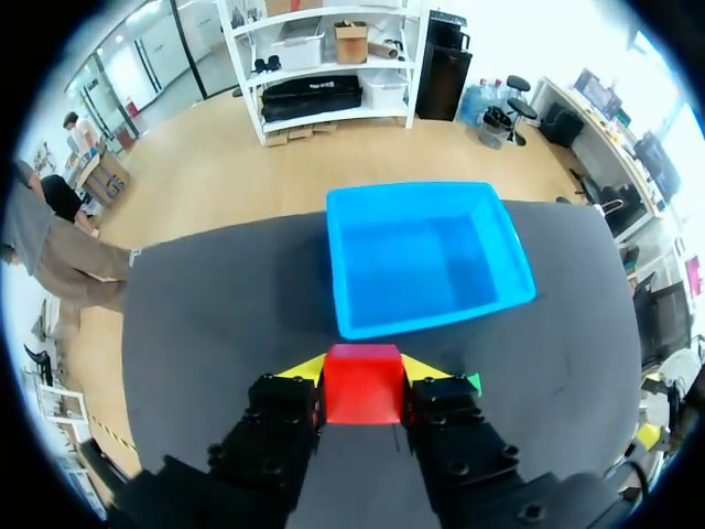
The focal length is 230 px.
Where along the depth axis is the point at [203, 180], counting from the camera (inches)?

52.1 inches

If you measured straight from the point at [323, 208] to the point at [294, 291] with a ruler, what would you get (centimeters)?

99.4 centimeters

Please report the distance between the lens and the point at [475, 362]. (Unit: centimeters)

25.5 centimeters

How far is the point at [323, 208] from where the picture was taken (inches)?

47.7 inches

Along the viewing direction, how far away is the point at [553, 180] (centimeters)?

144.2 centimeters

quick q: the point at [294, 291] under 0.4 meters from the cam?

yes

